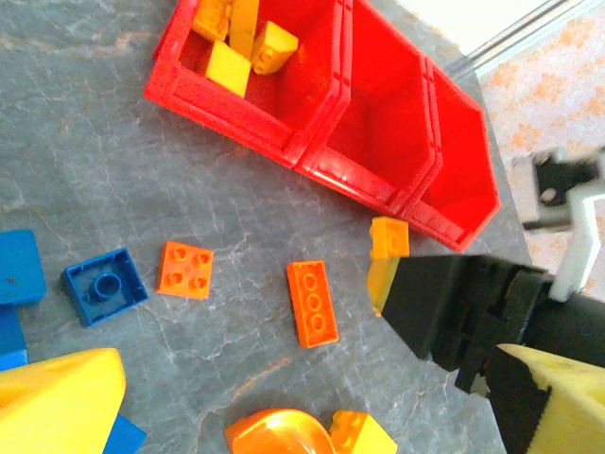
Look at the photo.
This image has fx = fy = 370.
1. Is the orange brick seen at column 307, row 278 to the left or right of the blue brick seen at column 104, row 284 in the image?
right
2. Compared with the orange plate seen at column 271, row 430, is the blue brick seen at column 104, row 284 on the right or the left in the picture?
left
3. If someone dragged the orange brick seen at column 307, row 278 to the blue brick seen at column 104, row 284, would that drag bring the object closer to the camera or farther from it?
closer
